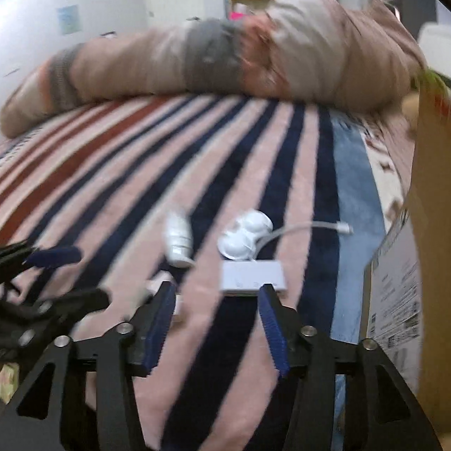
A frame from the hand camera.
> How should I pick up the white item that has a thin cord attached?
Hold its body, don't yank the cord.
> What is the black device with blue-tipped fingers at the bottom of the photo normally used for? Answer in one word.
Gripping
> is the thing near (179, 240) over 0.4 in wide
True or false?
True
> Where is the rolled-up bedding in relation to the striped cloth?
The rolled-up bedding lies on the far end of the striped cloth.
